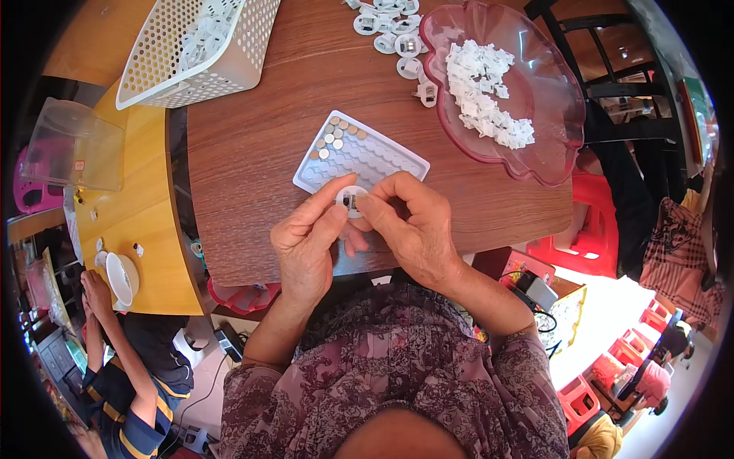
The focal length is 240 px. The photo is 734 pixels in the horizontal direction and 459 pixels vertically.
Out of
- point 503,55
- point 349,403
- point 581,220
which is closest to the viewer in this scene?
point 349,403

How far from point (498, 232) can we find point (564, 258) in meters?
0.655

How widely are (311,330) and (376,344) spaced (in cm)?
17.3

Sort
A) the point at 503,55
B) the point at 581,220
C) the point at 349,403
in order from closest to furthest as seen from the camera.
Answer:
the point at 349,403 < the point at 503,55 < the point at 581,220

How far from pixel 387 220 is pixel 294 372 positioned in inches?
7.69

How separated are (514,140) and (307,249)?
27.9 cm

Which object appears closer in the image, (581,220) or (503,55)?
(503,55)

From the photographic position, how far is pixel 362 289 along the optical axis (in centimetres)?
39.4

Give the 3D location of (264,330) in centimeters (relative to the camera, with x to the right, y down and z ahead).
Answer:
(-13.4, 13.0, 25.2)

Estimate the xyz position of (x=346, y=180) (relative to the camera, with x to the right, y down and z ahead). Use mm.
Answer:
(-23, -41, 208)

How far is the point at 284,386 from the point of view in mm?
194

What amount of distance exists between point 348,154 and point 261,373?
0.293 m

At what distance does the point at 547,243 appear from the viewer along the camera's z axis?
0.729 metres

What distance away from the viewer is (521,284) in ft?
1.632

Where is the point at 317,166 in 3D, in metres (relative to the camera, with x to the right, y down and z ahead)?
(-0.063, -0.069, 0.259)

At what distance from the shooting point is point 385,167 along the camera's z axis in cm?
26.2

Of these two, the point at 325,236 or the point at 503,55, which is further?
the point at 503,55

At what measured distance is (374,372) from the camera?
0.216 m

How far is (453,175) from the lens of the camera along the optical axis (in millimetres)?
272

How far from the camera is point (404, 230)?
7.47 inches

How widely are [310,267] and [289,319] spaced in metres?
0.083

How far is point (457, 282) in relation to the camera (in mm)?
209
